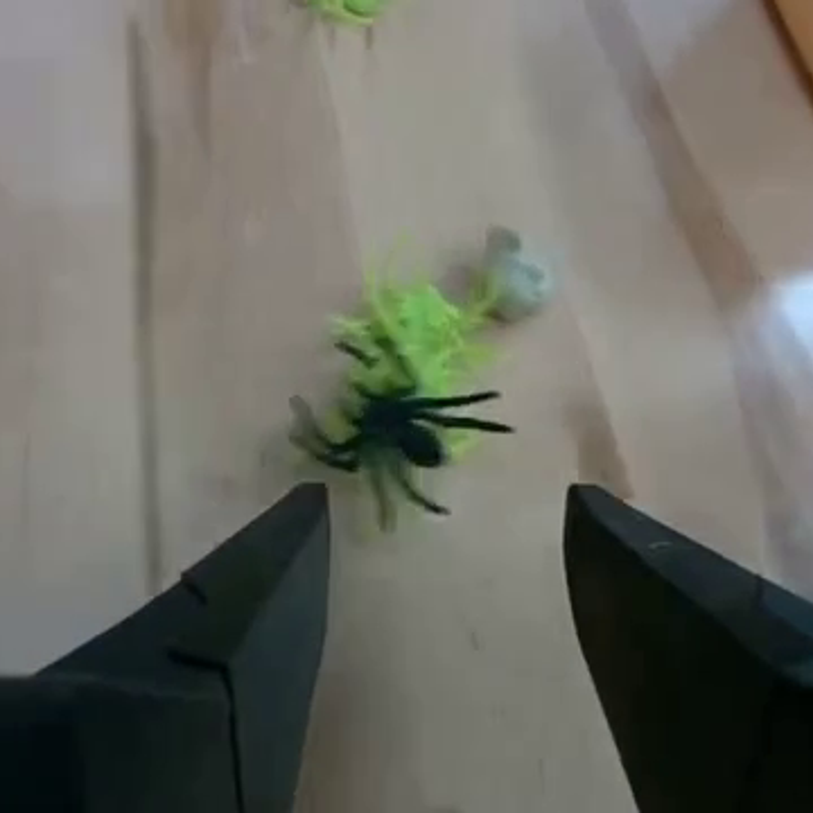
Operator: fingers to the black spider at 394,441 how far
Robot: 27 millimeters
